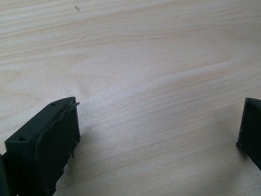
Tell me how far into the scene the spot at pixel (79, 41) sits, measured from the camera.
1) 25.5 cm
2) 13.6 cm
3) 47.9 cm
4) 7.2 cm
2
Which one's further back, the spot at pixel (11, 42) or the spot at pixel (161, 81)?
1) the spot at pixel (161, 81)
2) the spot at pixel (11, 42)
2
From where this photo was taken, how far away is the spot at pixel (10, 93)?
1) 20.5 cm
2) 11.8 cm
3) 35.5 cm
2
